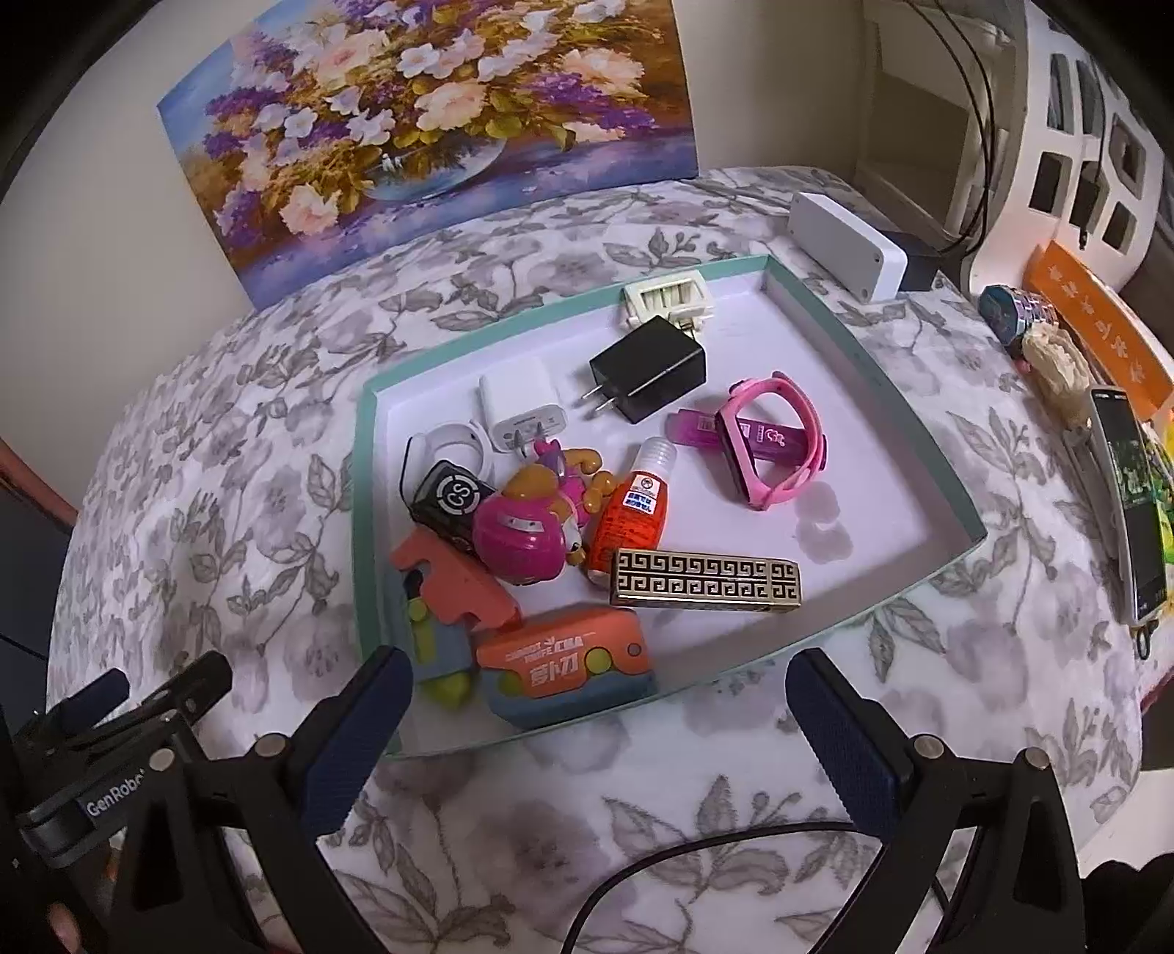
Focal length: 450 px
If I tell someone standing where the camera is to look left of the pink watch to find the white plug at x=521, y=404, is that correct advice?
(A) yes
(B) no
(A)
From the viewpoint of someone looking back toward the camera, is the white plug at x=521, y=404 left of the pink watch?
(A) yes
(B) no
(B)
